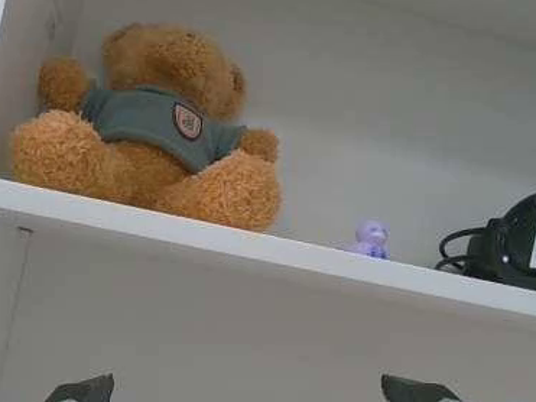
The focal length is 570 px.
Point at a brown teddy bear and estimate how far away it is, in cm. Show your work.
Pixel: (146, 142)
Edge pixels: (40, 92), (277, 141)
Size in pixels = √((277 - 40)² + (141 - 92)²) = 242 px
Physical size ≈ 21.6 cm
Depth = focal length × physical size / size in pixels = 570 × 21.6 / 242 = 50.9 cm
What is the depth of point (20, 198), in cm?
35.5
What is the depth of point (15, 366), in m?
0.573
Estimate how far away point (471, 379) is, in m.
0.642
